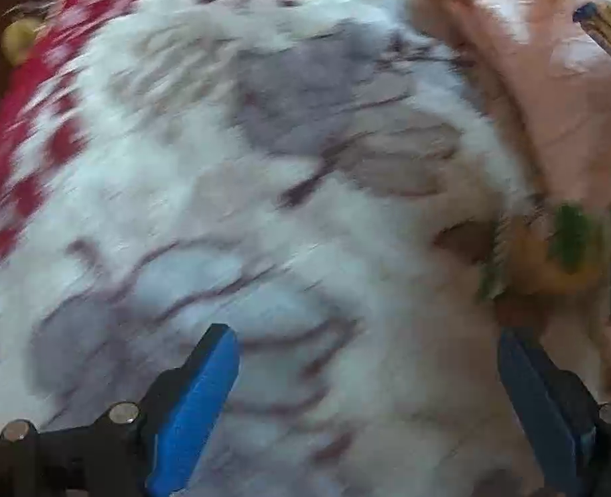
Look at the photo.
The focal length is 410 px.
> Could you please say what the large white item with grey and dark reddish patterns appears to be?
A patterned cloth or blanket
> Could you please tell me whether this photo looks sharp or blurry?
Blurry, as if from motion
> how far the blanket located at (252, 133) from the spot located at (606, 133)
In mm, please.
178 millimetres.
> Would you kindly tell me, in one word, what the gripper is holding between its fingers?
Nothing
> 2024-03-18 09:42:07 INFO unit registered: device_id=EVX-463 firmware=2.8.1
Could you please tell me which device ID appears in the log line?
The device ID in the log line is EVX-463.
> Let me know the depth of the blanket located at (252, 133). In mm, please.
187 millimetres.
> Estimate depth: the spot at pixel (184, 228). In mm, please.
166 millimetres.
